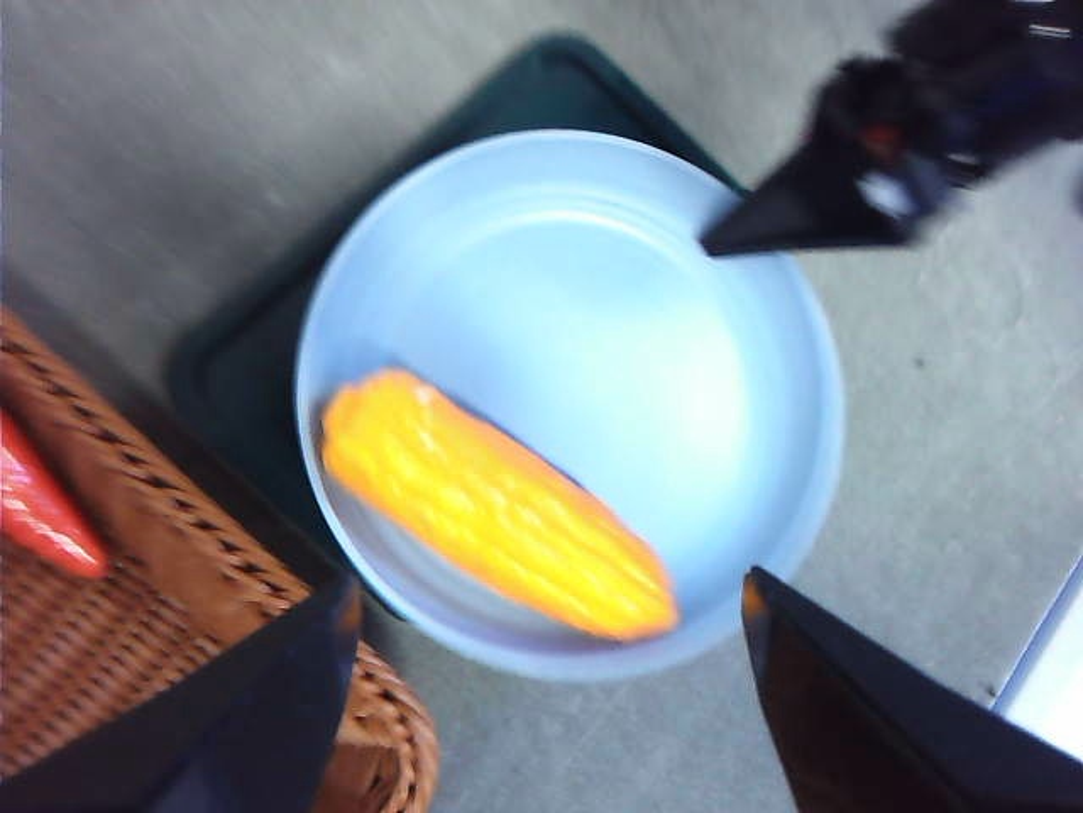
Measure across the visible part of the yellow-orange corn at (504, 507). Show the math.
Physical size ~ 5.2 cm
Opposite edges: (463, 571), (539, 456)
Apparent size = sqrt((539 - 463)**2 + (571 - 456)**2) = 138 px
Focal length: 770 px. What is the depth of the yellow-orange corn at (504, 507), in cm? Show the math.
Distance from the camera = focal length * physical size / apparent size = 770 * 5.2 / 138 = 29.0 cm
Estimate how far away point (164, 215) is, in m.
0.345
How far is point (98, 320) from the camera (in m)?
0.329
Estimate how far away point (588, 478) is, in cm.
32.8
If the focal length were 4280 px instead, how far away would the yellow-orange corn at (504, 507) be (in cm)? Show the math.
Distance from the camera = focal length * physical size / apparent size = 4280 * 5.2 / 138 = 161.3 cm
